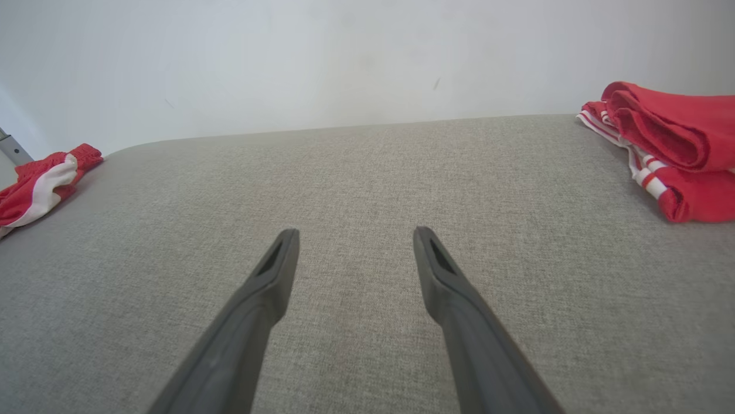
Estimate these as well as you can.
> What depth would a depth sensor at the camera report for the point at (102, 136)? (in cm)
70.0 centimeters
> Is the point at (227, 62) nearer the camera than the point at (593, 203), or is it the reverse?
The point at (593, 203)
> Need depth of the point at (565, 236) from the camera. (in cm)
16.0 centimeters
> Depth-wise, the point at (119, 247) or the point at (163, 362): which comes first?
The point at (163, 362)
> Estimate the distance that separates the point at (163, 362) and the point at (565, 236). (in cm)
22.8 centimeters
